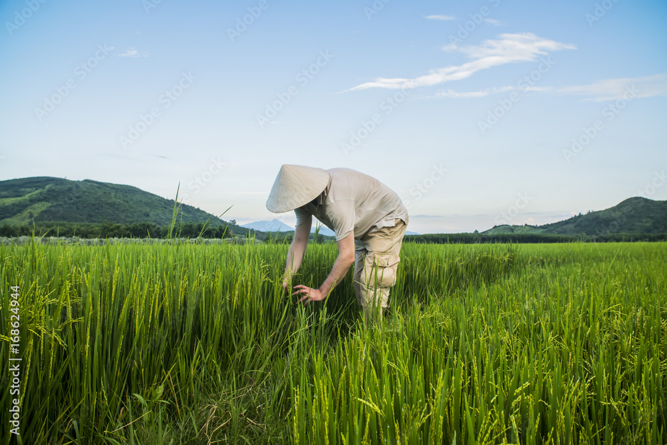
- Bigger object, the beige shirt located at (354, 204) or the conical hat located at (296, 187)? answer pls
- The beige shirt
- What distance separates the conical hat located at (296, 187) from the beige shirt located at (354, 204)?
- Approximately 0.38 m
